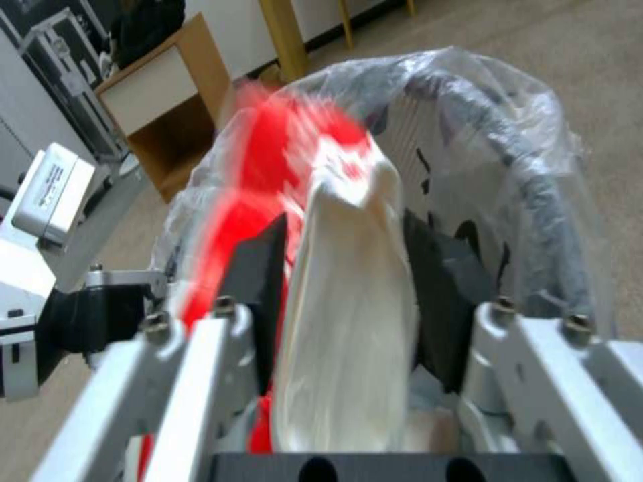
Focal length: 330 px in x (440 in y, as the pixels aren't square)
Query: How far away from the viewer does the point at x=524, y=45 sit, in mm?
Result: 1033 mm
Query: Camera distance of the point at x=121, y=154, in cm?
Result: 223.8 cm
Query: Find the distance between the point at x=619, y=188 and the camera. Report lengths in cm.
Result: 61.5 cm
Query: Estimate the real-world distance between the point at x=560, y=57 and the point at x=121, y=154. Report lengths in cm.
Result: 244.9 cm
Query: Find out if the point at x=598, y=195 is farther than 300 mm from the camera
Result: Yes
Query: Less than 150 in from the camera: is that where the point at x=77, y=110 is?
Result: Yes
